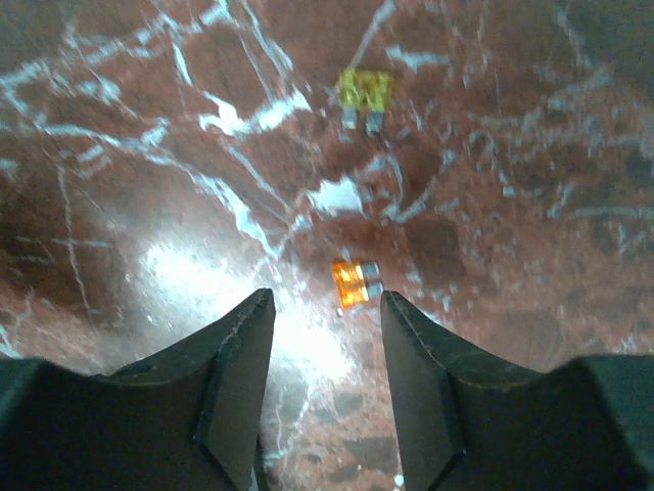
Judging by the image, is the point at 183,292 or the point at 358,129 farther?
the point at 183,292

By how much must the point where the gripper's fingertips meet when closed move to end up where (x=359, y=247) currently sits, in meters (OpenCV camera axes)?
(0.018, -0.019, 0.015)

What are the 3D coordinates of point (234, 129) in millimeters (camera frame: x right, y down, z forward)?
(-36, -45, 152)

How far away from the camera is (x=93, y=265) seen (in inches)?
6.91

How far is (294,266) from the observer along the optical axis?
0.168m

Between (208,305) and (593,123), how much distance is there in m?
0.167

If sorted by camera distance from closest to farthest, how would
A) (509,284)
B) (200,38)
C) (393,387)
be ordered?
1. (393,387)
2. (200,38)
3. (509,284)

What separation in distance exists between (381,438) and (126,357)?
0.422ft

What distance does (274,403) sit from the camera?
19.2 centimetres

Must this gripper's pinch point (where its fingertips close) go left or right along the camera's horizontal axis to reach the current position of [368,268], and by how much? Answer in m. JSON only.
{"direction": "right", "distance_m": 0.022}

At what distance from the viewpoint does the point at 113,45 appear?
0.478 feet

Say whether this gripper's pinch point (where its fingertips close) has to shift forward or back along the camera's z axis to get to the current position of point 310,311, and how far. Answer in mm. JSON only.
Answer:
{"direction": "forward", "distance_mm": 26}

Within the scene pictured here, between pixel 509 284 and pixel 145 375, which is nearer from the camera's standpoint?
pixel 145 375

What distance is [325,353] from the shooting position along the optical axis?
0.593ft

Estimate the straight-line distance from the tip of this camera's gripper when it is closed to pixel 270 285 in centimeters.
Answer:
3.1

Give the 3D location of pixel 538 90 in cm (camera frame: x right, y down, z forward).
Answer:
(7.3, -5.6, 14.0)

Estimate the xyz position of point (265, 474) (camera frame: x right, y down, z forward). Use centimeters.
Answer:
(-3.4, 11.7, 20.7)

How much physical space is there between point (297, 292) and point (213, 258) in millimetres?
39

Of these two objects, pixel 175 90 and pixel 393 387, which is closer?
pixel 393 387

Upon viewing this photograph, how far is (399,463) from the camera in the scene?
0.198 m

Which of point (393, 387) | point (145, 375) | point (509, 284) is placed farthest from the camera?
point (509, 284)

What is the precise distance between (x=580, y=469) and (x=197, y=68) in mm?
157

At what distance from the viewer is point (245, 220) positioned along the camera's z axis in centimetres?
16.4

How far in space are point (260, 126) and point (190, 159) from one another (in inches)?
1.22

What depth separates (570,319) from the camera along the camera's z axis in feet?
0.547

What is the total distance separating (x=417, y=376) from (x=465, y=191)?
8.7cm

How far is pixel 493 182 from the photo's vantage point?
15.1cm
